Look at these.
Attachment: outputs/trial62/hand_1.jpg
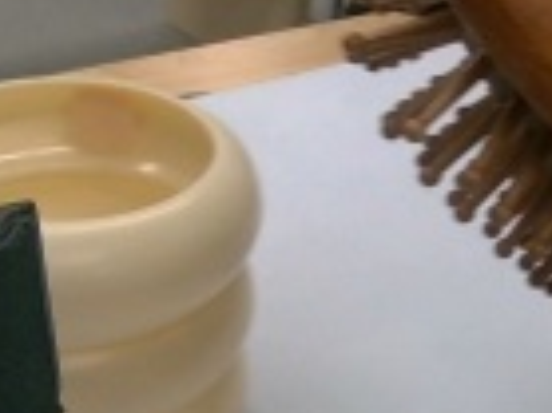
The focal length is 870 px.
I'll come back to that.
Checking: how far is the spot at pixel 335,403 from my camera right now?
30.2 centimetres.

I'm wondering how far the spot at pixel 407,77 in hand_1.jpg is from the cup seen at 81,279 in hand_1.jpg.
37.6 centimetres.

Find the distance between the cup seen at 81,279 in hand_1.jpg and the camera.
20.4 centimetres.

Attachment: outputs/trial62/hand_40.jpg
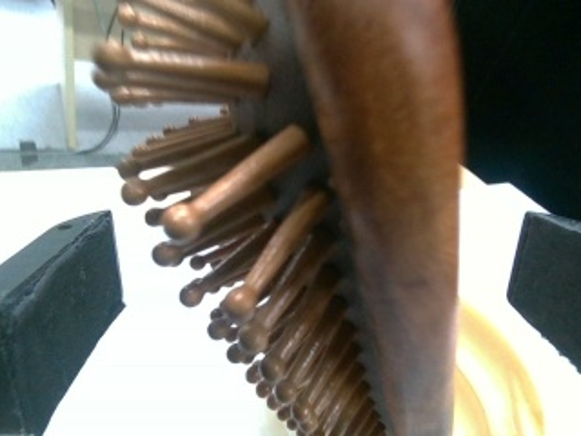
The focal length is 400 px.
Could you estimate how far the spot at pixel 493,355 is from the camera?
15.6 centimetres.

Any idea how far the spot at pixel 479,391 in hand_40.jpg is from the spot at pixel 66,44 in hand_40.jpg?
144.5 centimetres.

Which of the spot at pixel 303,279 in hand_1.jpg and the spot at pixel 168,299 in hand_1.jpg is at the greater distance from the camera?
The spot at pixel 303,279 in hand_1.jpg.

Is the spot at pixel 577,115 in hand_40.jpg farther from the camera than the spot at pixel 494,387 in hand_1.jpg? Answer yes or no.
Yes.

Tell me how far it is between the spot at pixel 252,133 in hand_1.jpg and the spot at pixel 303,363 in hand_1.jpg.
18.0 centimetres.

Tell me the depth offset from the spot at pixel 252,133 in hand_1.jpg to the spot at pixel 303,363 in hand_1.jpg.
-15.0 centimetres.

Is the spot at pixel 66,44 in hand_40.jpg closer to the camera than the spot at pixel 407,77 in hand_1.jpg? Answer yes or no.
No.

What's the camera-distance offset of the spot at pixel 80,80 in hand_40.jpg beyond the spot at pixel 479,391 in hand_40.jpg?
119.5 centimetres.

